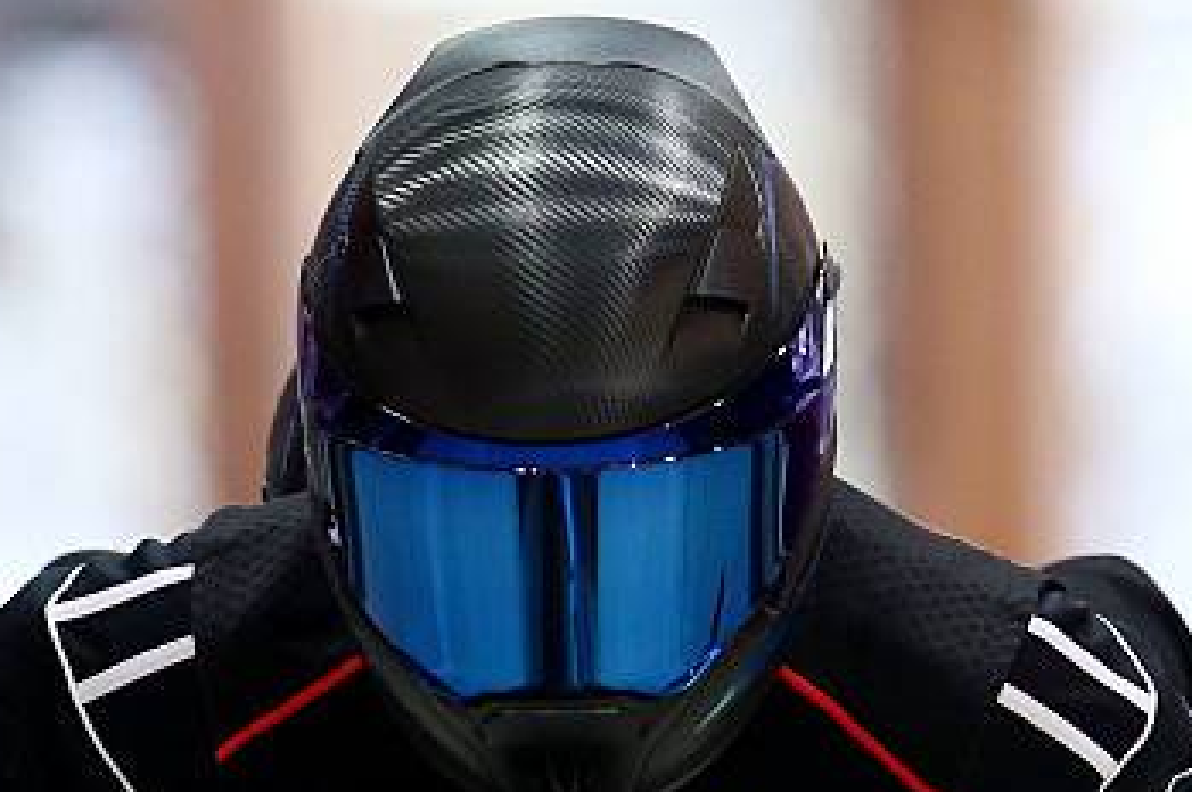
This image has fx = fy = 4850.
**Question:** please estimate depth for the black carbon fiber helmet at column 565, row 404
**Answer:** about 200.8 centimeters

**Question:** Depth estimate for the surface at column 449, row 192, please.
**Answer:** about 207.3 centimeters

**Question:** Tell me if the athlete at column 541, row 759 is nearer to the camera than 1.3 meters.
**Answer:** no

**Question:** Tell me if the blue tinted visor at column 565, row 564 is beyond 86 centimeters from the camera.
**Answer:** yes

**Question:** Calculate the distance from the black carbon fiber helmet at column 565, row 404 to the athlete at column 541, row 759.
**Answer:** about 17.0 centimeters

